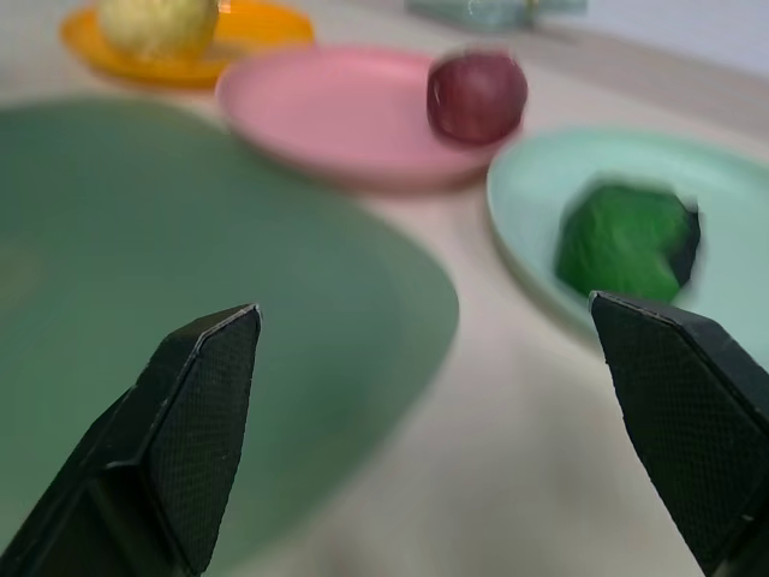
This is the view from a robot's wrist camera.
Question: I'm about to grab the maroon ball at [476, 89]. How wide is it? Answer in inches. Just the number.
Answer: 2.4

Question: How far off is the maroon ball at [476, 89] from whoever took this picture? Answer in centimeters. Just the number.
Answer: 27.2

